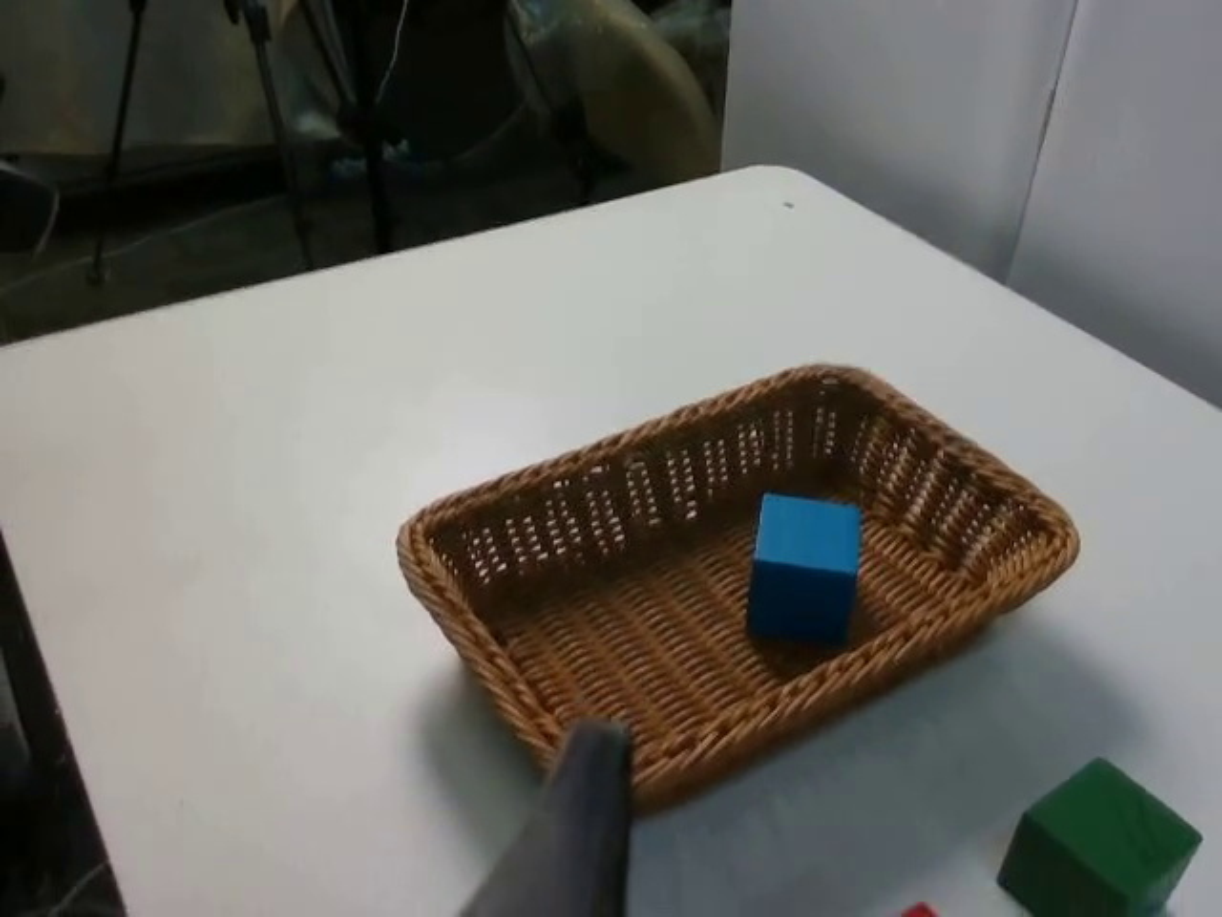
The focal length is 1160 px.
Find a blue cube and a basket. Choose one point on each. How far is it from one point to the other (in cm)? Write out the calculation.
Blue cube: at (802, 564), depth ≈ 54.8 cm
Basket: at (436, 574), depth ≈ 53.5 cm
Offset in the image plane ≈ 17.1 cm
Depth offset = 54.8 - 53.5 = 1.3 cm
Straight-line distance = √(offset in the image plane² + depth offset²) = √(17.1² + 1.3²) = 17.1 cm
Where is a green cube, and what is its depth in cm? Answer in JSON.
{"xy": [1102, 841], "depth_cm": 45.1}
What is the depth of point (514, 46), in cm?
249.2
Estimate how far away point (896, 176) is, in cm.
102.7
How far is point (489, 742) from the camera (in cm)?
54.0
